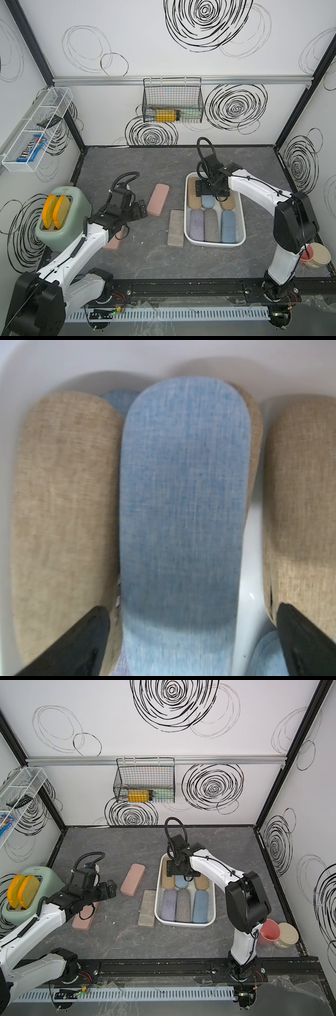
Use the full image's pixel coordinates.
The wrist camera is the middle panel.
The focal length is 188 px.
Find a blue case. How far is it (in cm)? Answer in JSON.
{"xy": [182, 503], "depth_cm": 7.8}
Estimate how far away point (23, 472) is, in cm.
9.0
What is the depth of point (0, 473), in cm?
9.3
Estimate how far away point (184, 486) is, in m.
0.077
